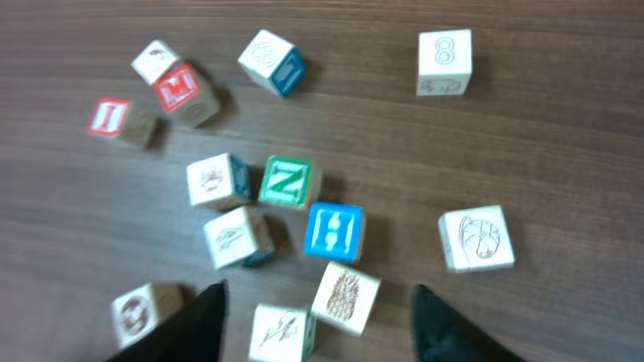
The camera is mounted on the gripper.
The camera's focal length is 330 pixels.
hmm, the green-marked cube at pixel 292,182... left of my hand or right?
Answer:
Left.
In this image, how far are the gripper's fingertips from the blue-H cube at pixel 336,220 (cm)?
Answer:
9.5 centimeters.
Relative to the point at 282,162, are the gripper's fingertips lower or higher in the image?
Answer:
Lower.
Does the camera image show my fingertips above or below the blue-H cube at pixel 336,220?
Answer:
Below.
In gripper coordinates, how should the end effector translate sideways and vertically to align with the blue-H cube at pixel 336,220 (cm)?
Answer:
1.0 centimeters right and 2.9 centimeters down.
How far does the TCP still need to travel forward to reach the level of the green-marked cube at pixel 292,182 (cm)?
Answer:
10.9 centimeters.
